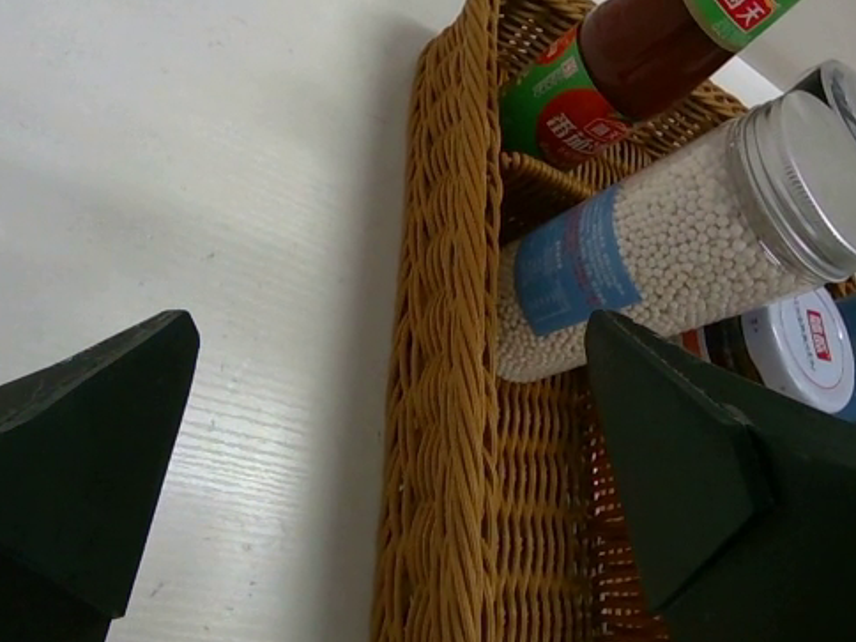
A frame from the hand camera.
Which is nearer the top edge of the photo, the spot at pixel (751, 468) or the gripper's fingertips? The gripper's fingertips.
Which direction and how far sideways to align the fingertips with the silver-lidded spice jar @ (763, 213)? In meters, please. 0.105 meters right.
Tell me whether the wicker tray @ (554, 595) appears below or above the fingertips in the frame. Below.
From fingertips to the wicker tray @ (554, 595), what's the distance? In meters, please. 0.181 meters.
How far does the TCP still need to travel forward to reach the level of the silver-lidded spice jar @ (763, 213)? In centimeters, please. 4.9 centimeters.
